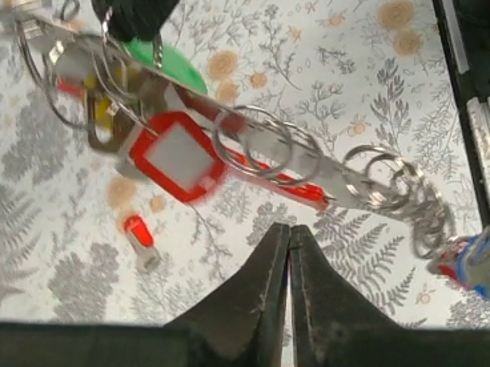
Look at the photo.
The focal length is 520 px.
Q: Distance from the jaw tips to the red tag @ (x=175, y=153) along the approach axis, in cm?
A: 1.4
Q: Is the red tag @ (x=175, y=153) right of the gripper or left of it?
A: left
